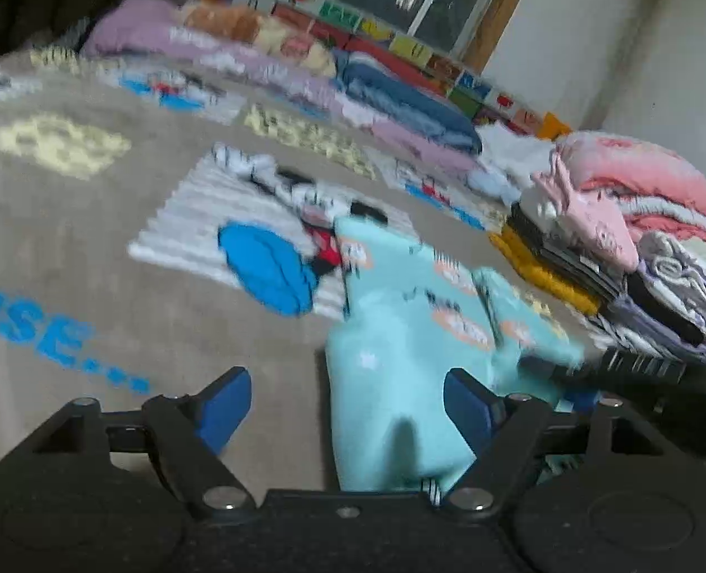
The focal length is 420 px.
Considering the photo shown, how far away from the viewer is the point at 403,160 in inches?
43.03

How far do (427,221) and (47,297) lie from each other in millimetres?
555

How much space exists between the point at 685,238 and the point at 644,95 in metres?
1.12

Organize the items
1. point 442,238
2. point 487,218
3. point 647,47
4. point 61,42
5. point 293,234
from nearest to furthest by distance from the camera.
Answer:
point 293,234, point 442,238, point 487,218, point 61,42, point 647,47

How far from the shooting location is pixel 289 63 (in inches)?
47.28

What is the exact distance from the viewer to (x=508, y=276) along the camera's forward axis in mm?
608

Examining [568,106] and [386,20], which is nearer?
[386,20]

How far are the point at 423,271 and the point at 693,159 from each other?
1659 millimetres

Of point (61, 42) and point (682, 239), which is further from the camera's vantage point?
point (61, 42)

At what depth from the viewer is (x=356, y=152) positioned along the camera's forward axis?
2.894 ft

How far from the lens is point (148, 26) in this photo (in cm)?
105.0

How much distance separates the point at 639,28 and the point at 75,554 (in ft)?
8.70

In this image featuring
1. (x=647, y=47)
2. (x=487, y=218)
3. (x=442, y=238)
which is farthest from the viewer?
(x=647, y=47)

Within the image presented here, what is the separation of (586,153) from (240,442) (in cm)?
129.4

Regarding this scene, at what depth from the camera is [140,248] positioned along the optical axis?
25.7cm

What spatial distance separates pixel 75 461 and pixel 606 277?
2.417ft

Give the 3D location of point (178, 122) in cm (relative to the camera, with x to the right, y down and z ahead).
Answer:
(-25.4, -23.7, 53.3)

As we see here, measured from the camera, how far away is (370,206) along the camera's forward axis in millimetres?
566

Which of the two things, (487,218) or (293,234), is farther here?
(487,218)

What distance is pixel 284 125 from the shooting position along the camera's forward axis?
31.96 inches

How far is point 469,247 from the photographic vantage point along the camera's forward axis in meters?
0.64

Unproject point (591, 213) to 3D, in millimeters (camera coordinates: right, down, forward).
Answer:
(393, -119, 600)

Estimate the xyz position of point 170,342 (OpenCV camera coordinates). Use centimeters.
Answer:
(-9.7, 3.0, 20.5)
